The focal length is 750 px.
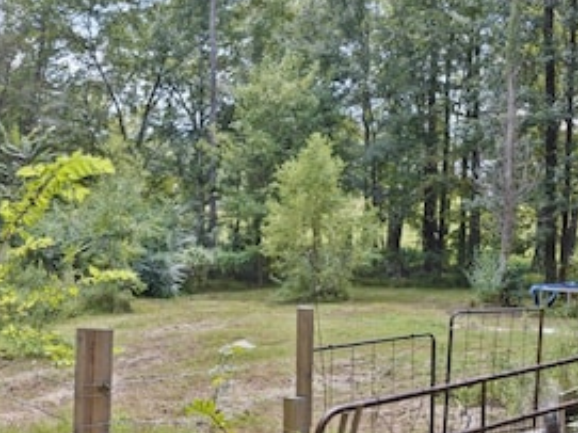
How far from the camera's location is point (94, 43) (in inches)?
917

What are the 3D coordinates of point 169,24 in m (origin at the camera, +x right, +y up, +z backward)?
(-3.60, 5.60, -22.74)

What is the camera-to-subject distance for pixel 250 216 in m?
20.5

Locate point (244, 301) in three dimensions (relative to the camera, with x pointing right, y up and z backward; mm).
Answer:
(-1003, -1886, -16255)

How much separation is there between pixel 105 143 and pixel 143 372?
568 inches

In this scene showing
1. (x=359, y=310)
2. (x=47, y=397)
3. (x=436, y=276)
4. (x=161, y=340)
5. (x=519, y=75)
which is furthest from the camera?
(x=436, y=276)

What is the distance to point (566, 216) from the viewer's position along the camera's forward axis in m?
18.9

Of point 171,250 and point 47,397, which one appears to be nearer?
point 47,397

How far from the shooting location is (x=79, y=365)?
2061 millimetres

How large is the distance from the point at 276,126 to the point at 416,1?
5010 mm

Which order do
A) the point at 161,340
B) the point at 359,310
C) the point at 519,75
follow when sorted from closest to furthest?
the point at 161,340 < the point at 359,310 < the point at 519,75

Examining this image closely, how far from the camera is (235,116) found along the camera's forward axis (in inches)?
862

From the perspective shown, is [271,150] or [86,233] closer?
[86,233]

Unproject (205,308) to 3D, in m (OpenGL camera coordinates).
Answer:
(-1.69, -1.86, -14.90)

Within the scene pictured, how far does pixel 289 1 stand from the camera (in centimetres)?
2408

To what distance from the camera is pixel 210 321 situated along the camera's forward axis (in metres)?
12.9

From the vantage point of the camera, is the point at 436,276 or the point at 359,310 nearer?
the point at 359,310

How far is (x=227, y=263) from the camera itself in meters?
19.3

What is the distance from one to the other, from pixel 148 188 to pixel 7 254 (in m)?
18.5

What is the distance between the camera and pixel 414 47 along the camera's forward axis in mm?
21206

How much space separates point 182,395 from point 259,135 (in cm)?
1336

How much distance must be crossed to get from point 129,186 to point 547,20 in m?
10.3

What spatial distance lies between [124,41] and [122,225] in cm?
1014
